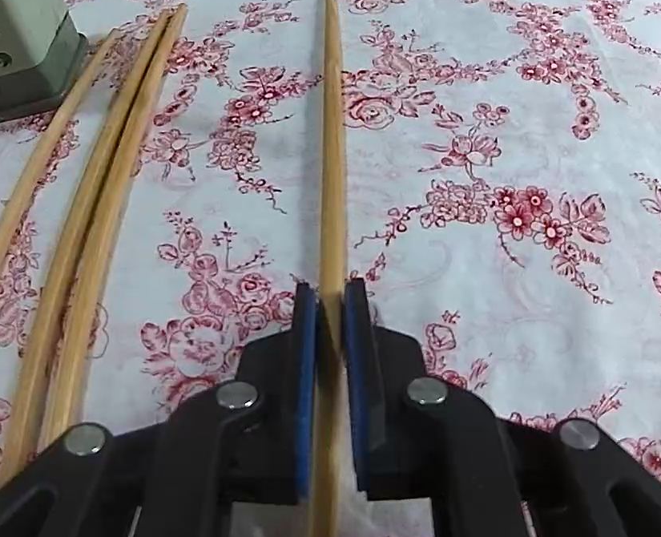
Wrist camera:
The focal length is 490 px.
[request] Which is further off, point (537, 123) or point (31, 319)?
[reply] point (537, 123)
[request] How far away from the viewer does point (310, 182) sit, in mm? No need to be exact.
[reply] 155 mm
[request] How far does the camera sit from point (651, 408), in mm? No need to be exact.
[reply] 109 mm
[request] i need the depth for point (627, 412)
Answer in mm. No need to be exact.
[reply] 110 mm
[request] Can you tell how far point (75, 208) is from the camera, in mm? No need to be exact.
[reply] 151 mm
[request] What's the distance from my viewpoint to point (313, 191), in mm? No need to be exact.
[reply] 154 mm
